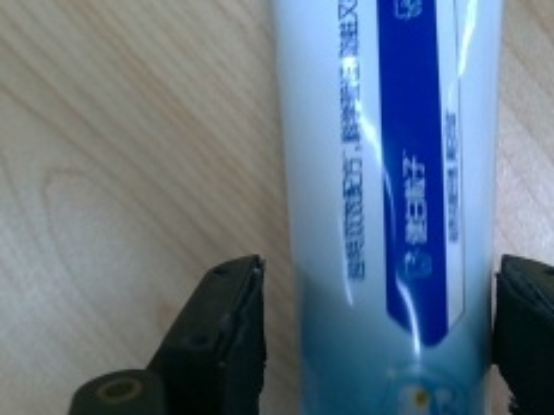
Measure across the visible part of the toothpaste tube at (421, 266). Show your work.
True size ~ 3.2 cm
Opposite edges: (296, 266), (490, 266)
Apparent size = 490 - 296 = 194 px
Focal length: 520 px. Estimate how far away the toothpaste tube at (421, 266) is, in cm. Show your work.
Distance = focal length * true size / apparent size = 520 * 3.2 / 194 = 8.6 cm
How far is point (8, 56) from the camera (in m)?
0.125
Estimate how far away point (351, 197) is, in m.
0.094
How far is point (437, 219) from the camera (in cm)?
9.4
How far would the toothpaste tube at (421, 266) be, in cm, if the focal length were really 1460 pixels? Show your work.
Distance = focal length * true size / apparent size = 1460 * 3.2 / 194 = 24.1 cm
